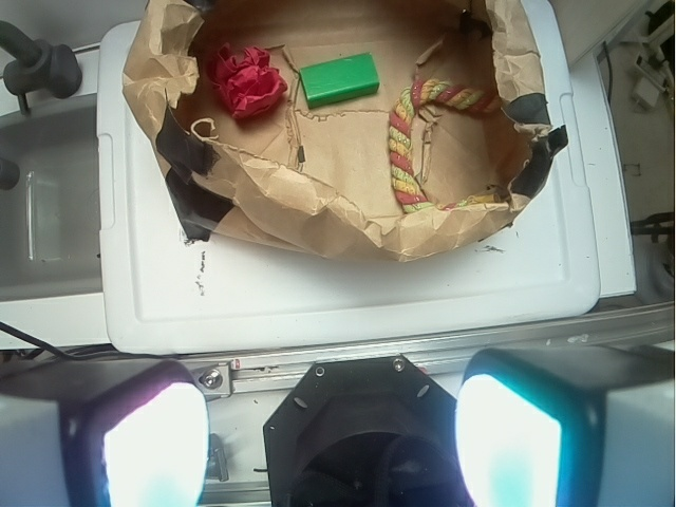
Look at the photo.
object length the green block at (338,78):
0.062 m
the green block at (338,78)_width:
0.035 m
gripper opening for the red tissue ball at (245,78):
0.047 m
